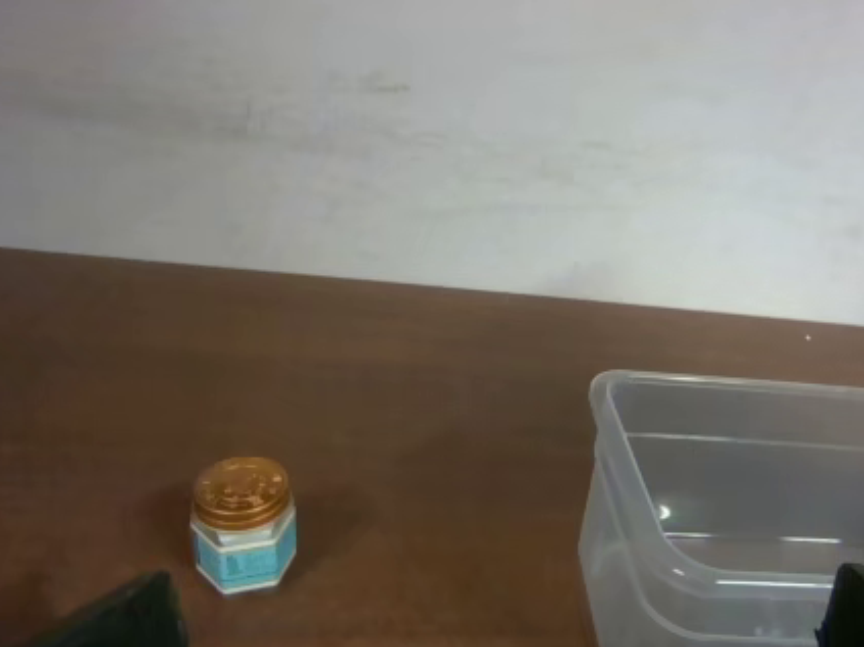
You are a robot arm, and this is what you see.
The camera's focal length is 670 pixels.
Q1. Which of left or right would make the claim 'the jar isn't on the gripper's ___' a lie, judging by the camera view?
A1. left

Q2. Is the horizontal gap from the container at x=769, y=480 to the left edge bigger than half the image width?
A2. yes

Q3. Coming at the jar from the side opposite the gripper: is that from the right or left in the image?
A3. left

